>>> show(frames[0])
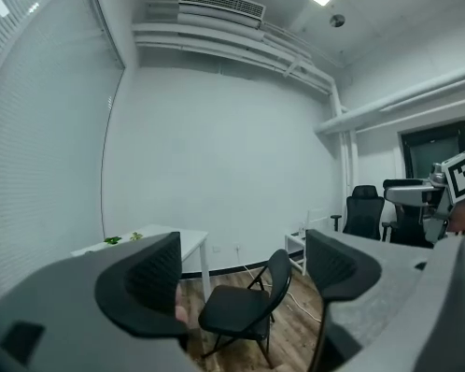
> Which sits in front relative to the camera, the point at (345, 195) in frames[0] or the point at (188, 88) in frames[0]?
The point at (188, 88) in frames[0].
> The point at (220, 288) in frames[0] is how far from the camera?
0.96 m.
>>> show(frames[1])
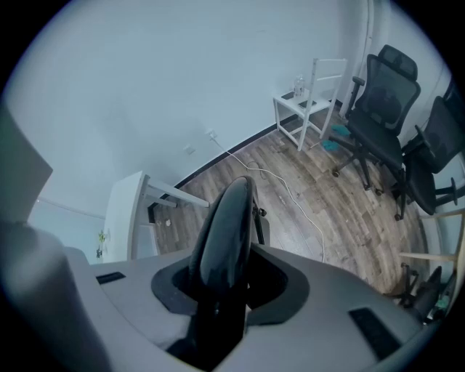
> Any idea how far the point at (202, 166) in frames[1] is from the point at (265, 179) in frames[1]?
0.73 m.
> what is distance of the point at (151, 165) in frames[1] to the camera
0.93 m.
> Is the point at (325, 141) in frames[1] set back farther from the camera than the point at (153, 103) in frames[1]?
Yes.
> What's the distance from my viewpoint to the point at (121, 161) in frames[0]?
1.35 m.
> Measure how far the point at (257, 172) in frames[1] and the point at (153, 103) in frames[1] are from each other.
1.05 m.
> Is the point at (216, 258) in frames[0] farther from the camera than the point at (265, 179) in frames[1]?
Yes.
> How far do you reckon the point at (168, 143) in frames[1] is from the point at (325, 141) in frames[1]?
1.56 m.
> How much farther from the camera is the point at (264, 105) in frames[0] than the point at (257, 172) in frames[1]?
0.66 m.
